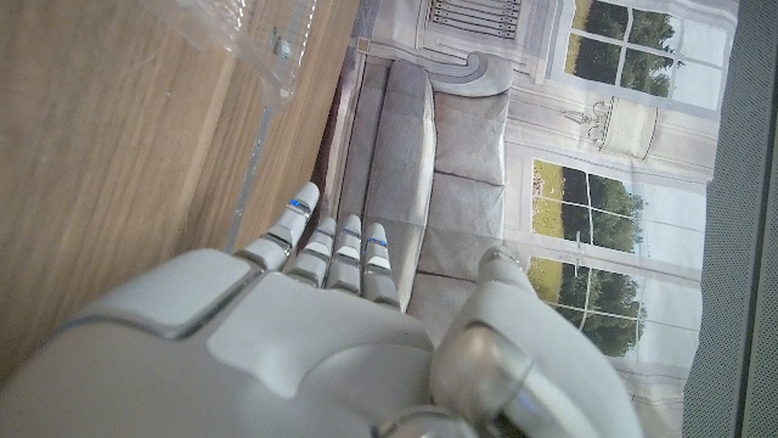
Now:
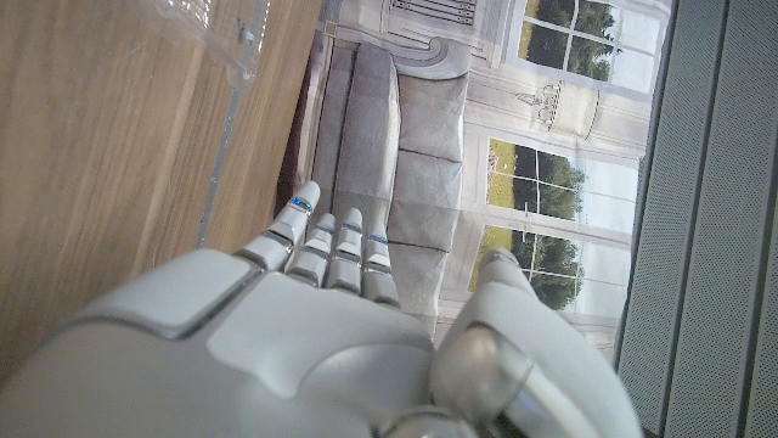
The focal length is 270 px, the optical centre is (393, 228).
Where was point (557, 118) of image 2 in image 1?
[609, 138]
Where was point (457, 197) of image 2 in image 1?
[499, 225]
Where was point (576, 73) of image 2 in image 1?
[631, 89]
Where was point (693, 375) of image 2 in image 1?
out of view
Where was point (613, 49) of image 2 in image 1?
[673, 62]
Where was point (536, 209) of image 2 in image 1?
[589, 240]
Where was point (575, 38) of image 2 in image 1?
[629, 50]
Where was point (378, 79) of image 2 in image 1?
[412, 97]
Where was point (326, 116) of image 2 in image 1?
[356, 135]
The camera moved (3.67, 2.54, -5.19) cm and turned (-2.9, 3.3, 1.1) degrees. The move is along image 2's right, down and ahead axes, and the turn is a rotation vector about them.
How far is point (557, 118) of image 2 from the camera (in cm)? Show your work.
In image 1: (609, 138)
Lens distortion: small, but non-square pixels can throw off triangulation
Depth ≈ 67.3 cm
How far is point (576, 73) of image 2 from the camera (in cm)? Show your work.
In image 1: (631, 89)
Lens distortion: small, but non-square pixels can throw off triangulation
Depth ≈ 66.9 cm
